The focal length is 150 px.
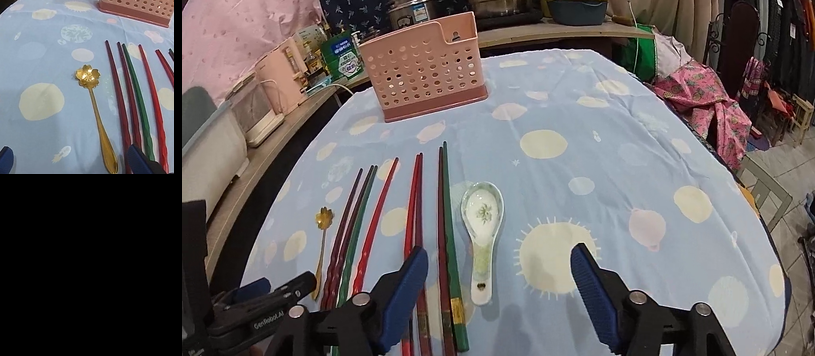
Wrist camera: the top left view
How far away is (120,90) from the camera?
6.78 inches

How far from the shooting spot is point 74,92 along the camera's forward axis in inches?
6.40

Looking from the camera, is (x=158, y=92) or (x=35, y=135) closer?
(x=35, y=135)

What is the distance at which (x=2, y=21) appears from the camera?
0.251 metres

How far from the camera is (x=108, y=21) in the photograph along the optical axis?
276 millimetres

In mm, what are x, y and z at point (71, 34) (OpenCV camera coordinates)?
(-22, -83, 232)

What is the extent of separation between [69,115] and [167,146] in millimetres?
108

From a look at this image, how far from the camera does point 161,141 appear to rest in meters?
0.137

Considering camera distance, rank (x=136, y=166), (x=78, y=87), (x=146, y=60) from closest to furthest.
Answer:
(x=136, y=166) < (x=78, y=87) < (x=146, y=60)

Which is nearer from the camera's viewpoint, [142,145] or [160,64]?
[142,145]

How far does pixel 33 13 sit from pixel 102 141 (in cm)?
26.6

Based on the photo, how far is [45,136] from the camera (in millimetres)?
128

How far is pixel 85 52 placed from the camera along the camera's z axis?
207 mm

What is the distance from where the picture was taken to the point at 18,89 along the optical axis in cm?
15.6

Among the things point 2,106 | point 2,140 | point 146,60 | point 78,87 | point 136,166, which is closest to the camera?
point 136,166

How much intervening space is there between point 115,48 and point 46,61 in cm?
10.2

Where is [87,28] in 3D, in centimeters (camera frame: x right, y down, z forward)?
(0.2, -9.9, 24.8)

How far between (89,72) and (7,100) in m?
0.096

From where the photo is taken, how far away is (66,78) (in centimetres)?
17.4

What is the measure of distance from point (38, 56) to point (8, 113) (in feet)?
0.289

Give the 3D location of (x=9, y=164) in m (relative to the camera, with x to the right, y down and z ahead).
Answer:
(-0.055, 0.056, 0.090)

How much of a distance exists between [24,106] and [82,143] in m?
0.069

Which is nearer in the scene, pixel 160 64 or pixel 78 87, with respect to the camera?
pixel 78 87
